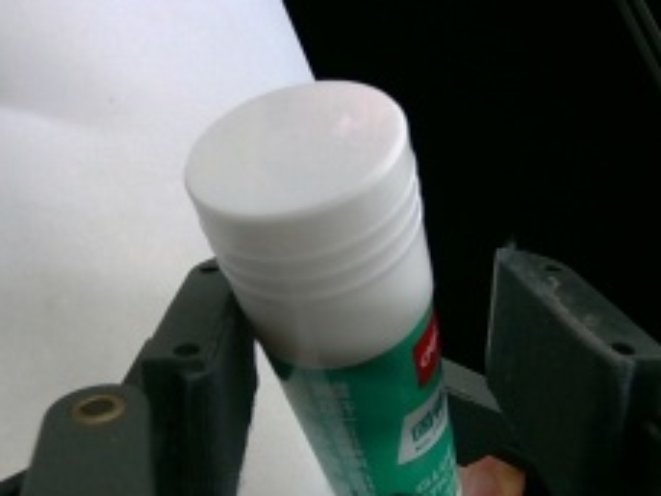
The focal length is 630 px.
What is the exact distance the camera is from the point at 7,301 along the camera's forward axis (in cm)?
17.5

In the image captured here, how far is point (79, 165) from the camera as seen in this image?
22.7 centimetres

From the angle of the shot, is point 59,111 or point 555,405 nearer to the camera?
point 555,405

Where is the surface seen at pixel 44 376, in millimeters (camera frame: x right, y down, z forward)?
(-81, 37, 176)

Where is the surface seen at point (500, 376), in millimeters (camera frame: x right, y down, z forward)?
(27, 20, 98)

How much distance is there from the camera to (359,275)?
7.2cm

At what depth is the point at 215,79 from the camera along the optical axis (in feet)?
1.202

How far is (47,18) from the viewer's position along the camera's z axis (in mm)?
247

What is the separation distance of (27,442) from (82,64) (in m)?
0.158

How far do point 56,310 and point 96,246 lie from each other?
0.111 feet

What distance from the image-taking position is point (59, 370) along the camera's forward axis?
0.596ft

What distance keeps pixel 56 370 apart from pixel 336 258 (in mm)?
142

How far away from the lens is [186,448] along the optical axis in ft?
0.254

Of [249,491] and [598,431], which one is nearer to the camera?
[598,431]

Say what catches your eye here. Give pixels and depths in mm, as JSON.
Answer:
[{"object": "white cap", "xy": [318, 214], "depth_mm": 66}]

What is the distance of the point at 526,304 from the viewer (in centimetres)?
8.8

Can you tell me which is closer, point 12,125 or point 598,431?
point 598,431
